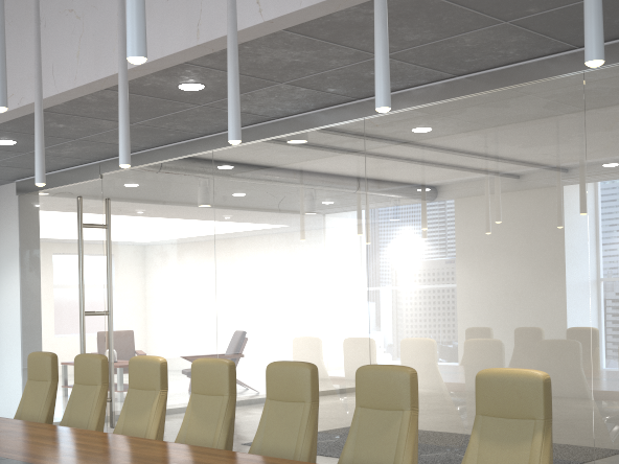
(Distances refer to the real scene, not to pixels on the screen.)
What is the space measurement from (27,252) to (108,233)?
1871 mm

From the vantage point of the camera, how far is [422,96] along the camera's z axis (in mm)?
7531

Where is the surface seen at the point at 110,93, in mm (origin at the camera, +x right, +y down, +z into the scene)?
(-1596, -1106, 7454)

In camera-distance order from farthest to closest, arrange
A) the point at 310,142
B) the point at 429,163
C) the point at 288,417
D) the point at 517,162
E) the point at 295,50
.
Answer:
the point at 310,142 > the point at 429,163 > the point at 517,162 > the point at 295,50 > the point at 288,417

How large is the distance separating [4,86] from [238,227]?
5198 mm

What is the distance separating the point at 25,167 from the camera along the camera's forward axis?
11086mm

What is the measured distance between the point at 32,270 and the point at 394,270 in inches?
234

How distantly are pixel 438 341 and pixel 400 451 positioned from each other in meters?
2.21

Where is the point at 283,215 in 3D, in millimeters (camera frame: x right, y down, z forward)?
(-239, -148, 8620)

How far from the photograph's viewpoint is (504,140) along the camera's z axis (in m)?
7.02

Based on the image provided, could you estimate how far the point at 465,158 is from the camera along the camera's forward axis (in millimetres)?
7251

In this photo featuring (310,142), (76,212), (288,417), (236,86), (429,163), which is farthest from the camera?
(76,212)

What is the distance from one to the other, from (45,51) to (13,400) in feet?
20.4

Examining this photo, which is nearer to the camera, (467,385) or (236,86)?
(236,86)

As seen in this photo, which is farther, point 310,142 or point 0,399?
point 0,399

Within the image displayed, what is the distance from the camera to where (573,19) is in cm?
592

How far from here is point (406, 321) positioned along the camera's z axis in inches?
298

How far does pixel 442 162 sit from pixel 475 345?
57.4 inches

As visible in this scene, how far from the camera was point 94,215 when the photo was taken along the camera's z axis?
10841 millimetres

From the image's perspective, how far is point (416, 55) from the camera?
6.64 metres

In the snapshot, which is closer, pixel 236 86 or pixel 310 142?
pixel 236 86

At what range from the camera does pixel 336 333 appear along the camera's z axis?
26.6 feet

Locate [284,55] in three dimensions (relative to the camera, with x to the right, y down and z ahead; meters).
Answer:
(-0.17, -1.22, 6.52)
